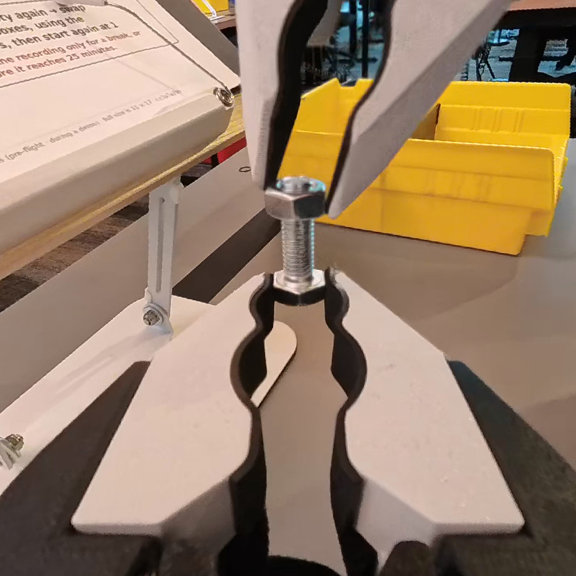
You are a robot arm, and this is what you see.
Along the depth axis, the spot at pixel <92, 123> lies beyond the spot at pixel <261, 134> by 9 cm.
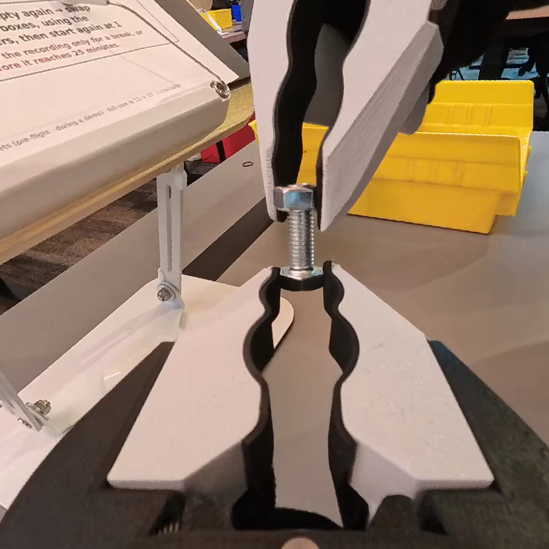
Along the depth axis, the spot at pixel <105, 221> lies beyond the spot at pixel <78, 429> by 218 cm.
